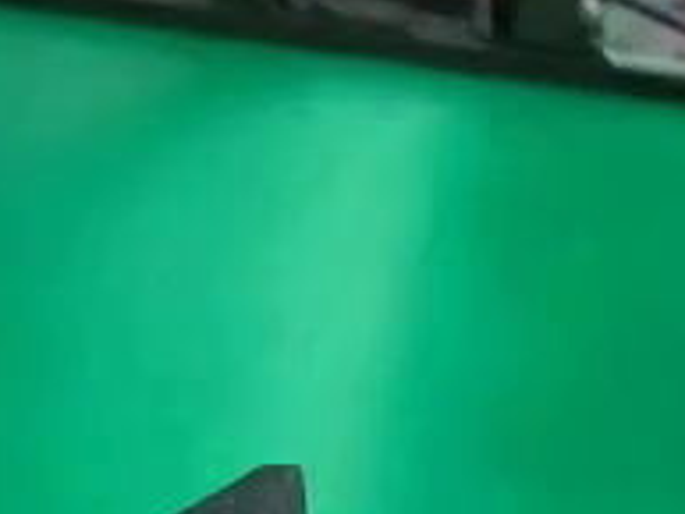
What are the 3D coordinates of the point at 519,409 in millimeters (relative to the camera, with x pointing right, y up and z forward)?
(64, -55, 409)

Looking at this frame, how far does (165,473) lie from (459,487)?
0.315ft

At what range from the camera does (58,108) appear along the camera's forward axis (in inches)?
21.39

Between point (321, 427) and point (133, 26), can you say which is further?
point (133, 26)

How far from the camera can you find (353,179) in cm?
51.0

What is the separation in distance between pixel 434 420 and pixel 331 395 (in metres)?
0.038

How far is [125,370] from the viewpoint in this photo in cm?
42.1

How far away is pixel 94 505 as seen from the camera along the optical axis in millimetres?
376

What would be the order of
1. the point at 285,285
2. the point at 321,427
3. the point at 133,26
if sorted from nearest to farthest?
the point at 321,427, the point at 285,285, the point at 133,26

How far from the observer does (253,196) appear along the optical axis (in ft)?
1.637

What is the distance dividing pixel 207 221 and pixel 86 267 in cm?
5.2

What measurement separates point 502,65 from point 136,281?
0.222 m

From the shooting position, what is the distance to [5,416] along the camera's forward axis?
404 millimetres

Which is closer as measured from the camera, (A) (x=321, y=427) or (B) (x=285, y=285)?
(A) (x=321, y=427)

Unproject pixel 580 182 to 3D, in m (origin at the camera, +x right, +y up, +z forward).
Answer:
(0.108, 0.034, 0.514)

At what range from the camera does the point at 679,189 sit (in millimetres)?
512

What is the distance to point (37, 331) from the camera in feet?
1.429

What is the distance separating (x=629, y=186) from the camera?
51.3 centimetres

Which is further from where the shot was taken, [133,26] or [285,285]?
[133,26]

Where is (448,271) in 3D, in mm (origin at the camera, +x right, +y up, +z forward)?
(44, -6, 466)

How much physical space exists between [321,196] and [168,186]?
0.063m

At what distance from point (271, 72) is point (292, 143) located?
58mm

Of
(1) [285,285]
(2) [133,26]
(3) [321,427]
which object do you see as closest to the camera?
(3) [321,427]
